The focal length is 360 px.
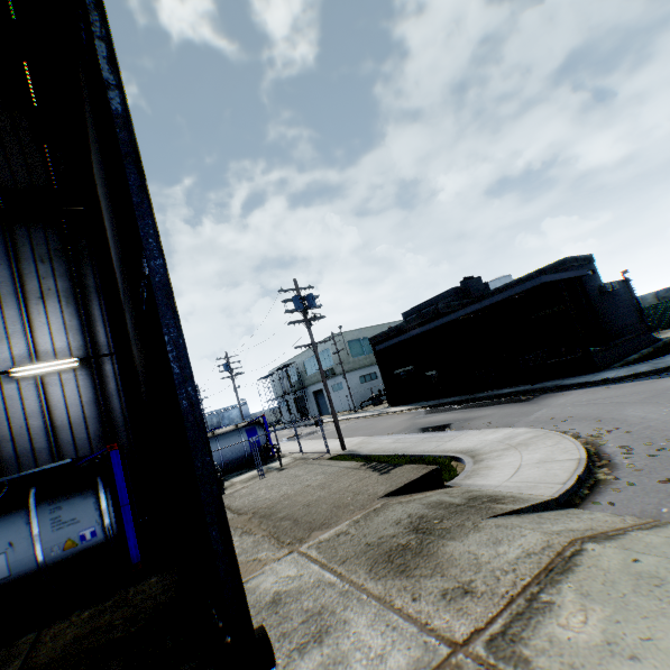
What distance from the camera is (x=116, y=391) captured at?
1223cm

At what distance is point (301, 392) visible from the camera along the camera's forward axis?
188 ft

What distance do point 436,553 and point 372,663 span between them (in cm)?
204

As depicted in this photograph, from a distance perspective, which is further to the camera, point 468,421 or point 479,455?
point 468,421

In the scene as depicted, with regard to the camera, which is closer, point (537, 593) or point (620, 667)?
point (620, 667)

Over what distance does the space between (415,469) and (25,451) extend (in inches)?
462

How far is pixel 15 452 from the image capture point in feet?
35.3

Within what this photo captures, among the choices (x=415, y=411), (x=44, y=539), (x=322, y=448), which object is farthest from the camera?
(x=415, y=411)

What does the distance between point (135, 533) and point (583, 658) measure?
935 cm

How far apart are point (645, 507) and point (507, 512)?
89.9 inches

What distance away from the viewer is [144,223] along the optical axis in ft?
14.4

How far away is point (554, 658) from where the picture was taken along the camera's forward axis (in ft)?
10.2

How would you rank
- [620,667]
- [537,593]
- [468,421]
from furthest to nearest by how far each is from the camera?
[468,421] > [537,593] > [620,667]

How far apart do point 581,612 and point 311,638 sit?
2945mm

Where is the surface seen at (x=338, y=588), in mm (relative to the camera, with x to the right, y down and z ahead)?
(47, 3668, 5168)

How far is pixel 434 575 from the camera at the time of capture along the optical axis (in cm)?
480

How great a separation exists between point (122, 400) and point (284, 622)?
10.2 metres

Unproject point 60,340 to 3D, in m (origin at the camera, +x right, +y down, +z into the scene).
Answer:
(-8.85, 0.20, 11.49)

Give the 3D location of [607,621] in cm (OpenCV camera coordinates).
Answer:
(251, 264, 331)

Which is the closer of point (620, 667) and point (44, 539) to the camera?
point (620, 667)

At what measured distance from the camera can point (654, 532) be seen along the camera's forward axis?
16.2ft

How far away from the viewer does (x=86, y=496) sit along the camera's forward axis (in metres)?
8.63

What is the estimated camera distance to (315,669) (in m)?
3.77
